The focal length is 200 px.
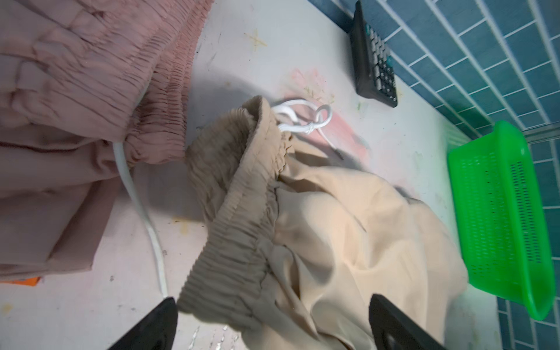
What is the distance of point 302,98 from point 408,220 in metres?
0.22

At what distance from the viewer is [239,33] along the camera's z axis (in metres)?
0.23

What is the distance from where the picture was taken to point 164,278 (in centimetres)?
16.4

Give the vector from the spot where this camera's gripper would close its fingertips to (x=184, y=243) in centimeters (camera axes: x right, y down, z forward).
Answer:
(-7.8, -0.6, 8.0)

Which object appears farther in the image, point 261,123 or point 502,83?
point 502,83

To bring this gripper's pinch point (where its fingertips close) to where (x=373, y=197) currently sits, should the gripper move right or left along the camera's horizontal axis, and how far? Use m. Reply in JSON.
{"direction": "right", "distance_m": 0.134}

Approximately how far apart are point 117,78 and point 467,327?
72.6cm

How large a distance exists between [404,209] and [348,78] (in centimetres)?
21.5

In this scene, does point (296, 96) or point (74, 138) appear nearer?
point (74, 138)

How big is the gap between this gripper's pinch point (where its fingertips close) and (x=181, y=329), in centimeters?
12.0

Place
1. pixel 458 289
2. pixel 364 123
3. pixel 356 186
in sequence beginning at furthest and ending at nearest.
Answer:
pixel 458 289, pixel 364 123, pixel 356 186

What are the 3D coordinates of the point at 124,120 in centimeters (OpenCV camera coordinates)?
(-8.0, -3.5, 10.6)

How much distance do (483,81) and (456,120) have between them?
0.470 feet

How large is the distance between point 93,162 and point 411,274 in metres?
0.37

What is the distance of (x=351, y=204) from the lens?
0.24m

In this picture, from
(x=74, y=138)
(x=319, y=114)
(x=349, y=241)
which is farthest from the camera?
(x=319, y=114)

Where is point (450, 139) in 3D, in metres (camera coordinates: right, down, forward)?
(0.476, -0.125, 0.526)

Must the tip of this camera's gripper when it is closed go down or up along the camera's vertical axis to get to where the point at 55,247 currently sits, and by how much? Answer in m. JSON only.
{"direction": "up", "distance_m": 0.023}

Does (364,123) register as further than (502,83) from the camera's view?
No

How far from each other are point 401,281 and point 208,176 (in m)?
0.29

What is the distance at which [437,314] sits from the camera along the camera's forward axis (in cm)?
34.4

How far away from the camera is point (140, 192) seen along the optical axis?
0.530 ft

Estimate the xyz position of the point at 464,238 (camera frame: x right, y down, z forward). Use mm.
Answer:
(448, 106, 456)

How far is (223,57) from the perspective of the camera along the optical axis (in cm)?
21.5

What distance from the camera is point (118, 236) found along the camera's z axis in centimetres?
15.1

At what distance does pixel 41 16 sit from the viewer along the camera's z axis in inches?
3.56

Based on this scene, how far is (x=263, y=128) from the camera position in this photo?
0.478 feet
